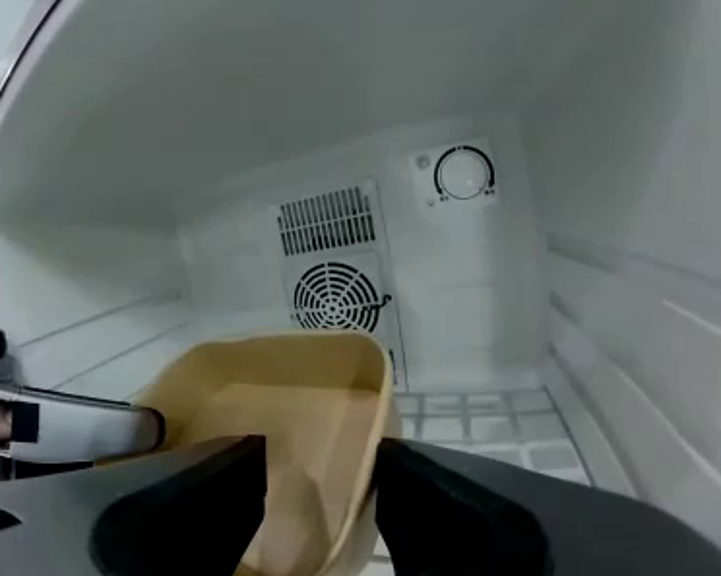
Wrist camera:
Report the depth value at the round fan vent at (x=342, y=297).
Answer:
around 25 cm
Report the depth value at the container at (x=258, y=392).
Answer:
around 15 cm
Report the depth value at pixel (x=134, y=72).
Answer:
around 8 cm
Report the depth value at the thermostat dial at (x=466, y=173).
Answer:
around 21 cm
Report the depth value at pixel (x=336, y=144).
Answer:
around 23 cm
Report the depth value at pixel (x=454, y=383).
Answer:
around 26 cm
